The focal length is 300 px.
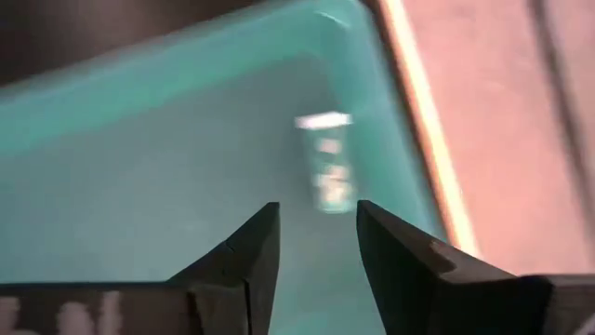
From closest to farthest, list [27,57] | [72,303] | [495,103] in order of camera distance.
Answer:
[72,303], [27,57], [495,103]

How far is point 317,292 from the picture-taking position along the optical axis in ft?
0.698

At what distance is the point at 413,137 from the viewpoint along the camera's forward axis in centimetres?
21.5

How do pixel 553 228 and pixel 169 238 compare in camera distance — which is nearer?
pixel 169 238

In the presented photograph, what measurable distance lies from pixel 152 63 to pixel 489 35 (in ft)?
0.790

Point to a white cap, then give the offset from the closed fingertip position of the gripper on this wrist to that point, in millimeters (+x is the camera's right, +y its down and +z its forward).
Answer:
(323, 120), offset (8, -49, 93)

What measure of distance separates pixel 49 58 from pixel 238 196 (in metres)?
0.142

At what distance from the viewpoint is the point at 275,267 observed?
89mm

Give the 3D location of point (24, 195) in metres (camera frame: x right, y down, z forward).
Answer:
(-0.166, 0.019, 0.183)

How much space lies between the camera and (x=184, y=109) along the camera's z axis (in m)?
0.193

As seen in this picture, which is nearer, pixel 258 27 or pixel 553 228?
pixel 258 27

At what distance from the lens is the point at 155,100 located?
189 mm

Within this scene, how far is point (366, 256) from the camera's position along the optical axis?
0.095 m

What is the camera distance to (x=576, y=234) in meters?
0.245

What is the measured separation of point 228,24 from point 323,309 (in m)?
0.204

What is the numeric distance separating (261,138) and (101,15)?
124mm

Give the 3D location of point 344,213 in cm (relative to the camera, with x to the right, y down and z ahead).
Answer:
(3.4, 3.4, 21.2)

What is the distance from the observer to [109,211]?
0.625ft
